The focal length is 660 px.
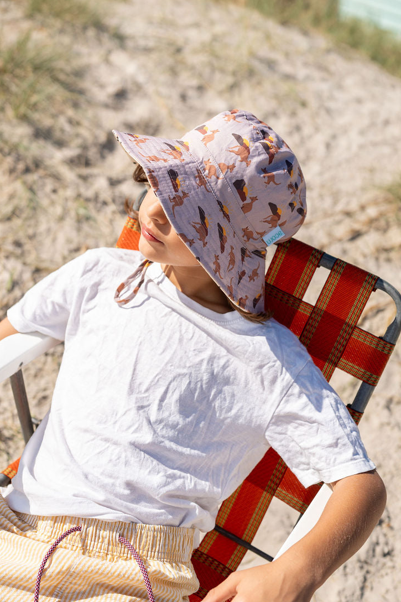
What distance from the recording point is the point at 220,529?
5.69 feet

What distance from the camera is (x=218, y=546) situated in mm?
1733

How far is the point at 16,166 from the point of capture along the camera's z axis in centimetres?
330

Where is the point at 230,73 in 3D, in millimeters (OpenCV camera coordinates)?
(206, -1536, 4437)

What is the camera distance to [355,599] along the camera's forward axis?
82.0 inches

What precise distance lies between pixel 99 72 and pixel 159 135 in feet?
2.25

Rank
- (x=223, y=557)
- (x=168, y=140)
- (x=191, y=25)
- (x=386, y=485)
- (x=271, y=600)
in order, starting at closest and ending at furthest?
(x=271, y=600) < (x=168, y=140) < (x=223, y=557) < (x=386, y=485) < (x=191, y=25)

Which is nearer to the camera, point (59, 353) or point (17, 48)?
point (59, 353)

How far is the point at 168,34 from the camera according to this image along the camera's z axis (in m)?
4.68

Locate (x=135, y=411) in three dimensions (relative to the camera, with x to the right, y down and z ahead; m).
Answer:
(-0.14, 0.23, 1.40)

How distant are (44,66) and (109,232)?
1329mm

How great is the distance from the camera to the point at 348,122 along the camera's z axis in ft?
14.3

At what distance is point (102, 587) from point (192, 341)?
52cm

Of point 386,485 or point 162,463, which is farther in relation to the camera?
point 386,485

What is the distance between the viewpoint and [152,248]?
1.38 meters

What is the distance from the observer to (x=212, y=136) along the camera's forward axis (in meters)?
1.35

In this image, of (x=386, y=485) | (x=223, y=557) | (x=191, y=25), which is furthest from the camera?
(x=191, y=25)

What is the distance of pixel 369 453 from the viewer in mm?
2486

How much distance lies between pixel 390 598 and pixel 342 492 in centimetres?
103

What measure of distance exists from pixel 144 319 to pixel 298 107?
3.25 meters

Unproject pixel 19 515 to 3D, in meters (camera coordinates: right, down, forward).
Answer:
(-0.40, 0.47, 1.48)

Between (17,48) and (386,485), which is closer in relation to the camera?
(386,485)

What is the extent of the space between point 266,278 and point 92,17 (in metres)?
3.39
